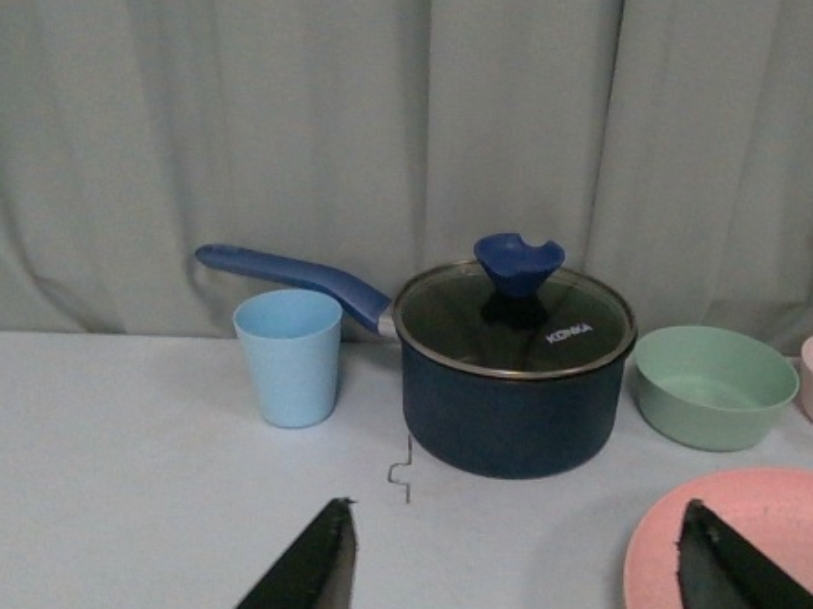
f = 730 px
Query: The green bowl at (713, 387) — how wide is it in reality in inches? A rough figure will do.
Result: Approx. 5 inches.
Query: How far off is the green bowl at (713, 387) from whoever took this picture in inches? A rough figure will do.
Result: Approx. 24 inches.
